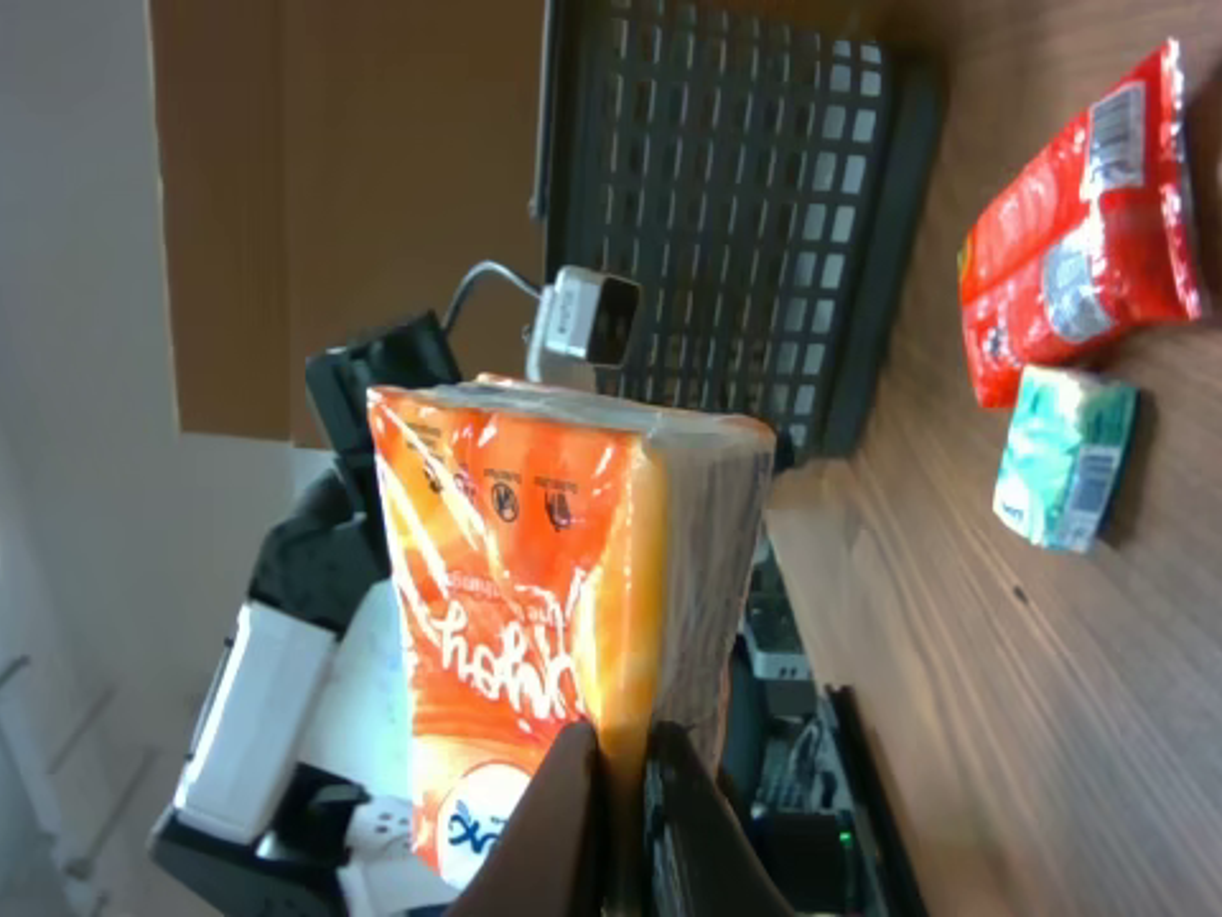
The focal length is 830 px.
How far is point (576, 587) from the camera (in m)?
0.093
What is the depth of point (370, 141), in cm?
88.2
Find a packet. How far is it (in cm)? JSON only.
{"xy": [1080, 250], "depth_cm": 32.9}
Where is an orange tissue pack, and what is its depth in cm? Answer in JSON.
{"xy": [571, 497], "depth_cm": 9.3}
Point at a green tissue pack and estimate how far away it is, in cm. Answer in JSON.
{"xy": [1075, 408], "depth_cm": 33.8}
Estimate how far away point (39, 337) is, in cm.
298.1
